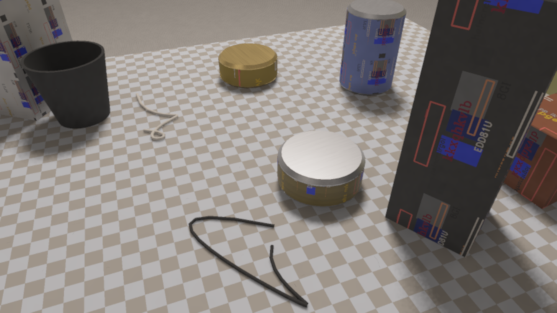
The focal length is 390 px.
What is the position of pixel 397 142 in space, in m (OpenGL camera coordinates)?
(0.137, 0.016, -0.454)

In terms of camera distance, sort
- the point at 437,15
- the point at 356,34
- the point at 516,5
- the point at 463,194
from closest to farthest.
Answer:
the point at 516,5 < the point at 437,15 < the point at 463,194 < the point at 356,34

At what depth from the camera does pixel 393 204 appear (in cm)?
34.6

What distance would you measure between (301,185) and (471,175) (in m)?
0.139

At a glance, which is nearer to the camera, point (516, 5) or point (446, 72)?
point (516, 5)

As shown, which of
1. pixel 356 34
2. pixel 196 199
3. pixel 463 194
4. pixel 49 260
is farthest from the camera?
pixel 356 34

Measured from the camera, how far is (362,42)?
49.3cm

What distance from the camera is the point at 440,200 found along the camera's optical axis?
0.313m

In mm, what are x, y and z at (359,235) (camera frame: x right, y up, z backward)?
(71, -69, -345)

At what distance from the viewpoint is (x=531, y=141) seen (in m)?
0.360

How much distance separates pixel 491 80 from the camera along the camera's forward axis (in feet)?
0.803

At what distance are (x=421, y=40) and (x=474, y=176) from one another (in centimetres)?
47.9

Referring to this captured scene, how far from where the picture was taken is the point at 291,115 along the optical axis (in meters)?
0.499

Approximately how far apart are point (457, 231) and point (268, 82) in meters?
0.332

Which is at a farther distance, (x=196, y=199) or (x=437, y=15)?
(x=196, y=199)

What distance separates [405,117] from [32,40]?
0.458m

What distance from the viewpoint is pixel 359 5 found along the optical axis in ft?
1.632

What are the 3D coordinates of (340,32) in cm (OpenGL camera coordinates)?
(11.4, 22.8, -72.4)

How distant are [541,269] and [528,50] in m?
0.191

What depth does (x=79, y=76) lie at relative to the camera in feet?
1.409

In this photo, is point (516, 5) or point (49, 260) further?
point (49, 260)

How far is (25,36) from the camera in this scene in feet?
1.479

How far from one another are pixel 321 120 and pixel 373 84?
97 mm
